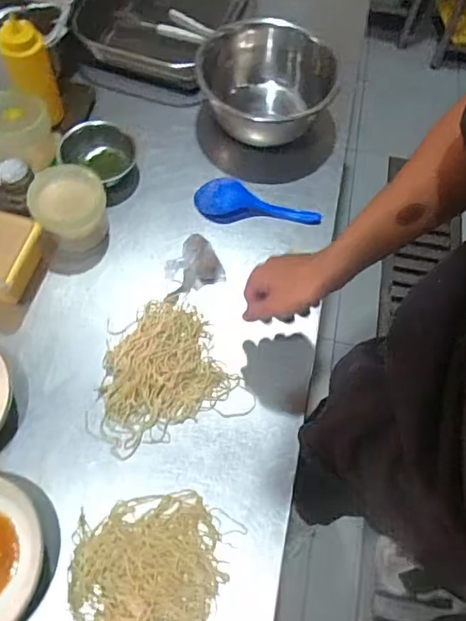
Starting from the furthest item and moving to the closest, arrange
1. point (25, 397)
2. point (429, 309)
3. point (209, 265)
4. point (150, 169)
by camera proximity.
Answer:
point (150, 169) → point (209, 265) → point (25, 397) → point (429, 309)

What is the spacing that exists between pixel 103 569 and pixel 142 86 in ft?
2.47

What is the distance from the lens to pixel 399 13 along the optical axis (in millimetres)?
2071

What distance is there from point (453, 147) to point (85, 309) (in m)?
0.52

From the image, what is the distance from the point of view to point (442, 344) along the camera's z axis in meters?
0.39

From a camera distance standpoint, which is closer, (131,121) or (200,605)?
(200,605)

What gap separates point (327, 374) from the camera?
62.71 inches

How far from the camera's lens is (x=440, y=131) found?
0.46m

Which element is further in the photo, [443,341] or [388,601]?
[388,601]

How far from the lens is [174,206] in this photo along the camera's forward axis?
2.658 ft

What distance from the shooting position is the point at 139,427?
25.64 inches

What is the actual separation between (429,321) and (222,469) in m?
0.35

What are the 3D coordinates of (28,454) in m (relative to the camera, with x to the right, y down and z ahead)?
(-0.246, 0.172, 0.636)

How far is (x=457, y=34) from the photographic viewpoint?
2.03 meters

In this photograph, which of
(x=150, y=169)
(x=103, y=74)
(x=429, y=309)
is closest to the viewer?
(x=429, y=309)

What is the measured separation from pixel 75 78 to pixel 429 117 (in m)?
1.86

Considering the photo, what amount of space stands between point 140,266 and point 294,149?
1.141ft

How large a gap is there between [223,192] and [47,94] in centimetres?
30.9

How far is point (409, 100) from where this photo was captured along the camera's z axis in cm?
218.1

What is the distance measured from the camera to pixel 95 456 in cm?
64.8

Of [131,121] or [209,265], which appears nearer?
[209,265]

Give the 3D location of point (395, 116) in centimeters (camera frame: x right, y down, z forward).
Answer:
(71.9, -86.1, 219.2)

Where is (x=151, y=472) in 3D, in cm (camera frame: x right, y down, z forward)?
(-9.8, 19.4, 63.6)
